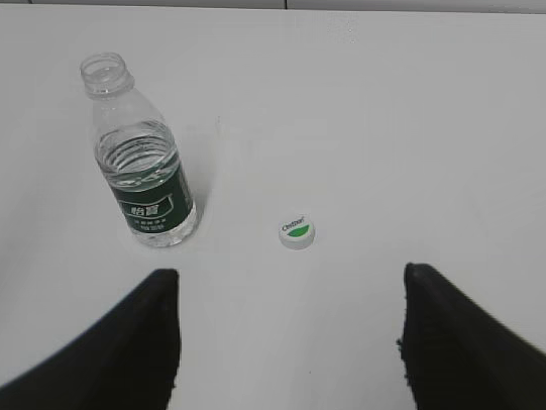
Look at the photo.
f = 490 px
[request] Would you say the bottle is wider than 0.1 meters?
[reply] No
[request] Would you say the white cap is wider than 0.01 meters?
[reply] Yes
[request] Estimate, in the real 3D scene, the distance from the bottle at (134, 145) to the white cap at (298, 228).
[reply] 0.148 meters
